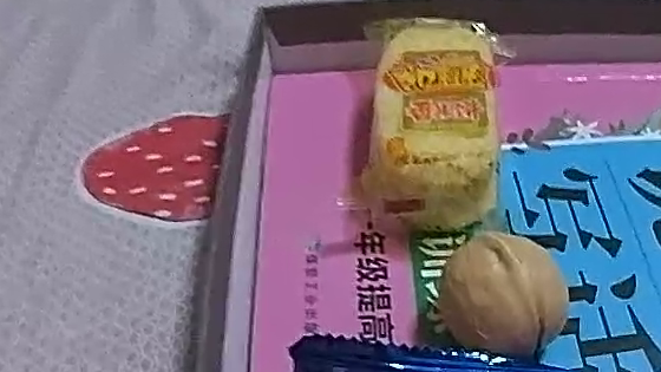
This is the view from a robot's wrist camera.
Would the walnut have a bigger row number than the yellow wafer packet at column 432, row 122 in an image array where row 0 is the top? yes
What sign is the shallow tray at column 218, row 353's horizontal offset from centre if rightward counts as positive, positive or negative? negative
